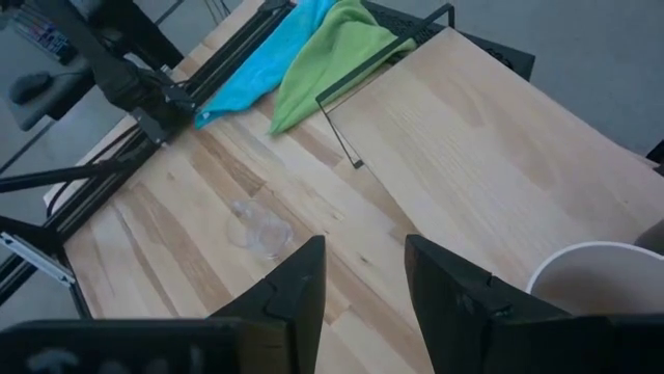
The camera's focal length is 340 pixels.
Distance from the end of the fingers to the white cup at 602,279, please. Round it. 7 inches
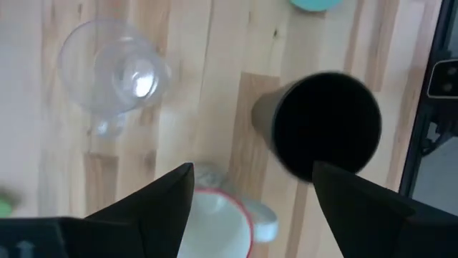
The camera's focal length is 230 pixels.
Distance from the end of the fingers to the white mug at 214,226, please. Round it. 4 inches
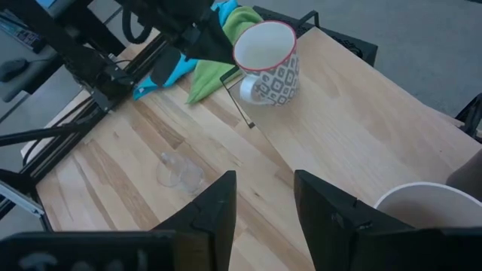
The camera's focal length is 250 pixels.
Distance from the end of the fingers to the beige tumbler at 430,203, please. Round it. 7 inches
